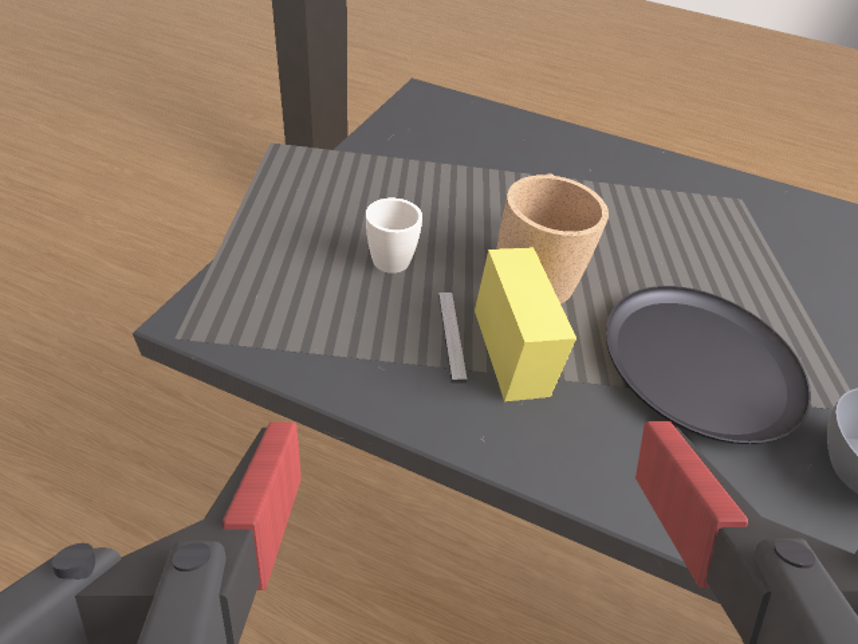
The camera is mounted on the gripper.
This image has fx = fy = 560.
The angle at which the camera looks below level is 47 deg.
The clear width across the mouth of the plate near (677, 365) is 15.4cm.
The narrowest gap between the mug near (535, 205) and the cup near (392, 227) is 6.5cm.
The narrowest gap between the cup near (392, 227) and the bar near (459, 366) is 4.0cm.
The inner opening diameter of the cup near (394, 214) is 4.0cm.
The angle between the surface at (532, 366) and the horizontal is 90 deg.
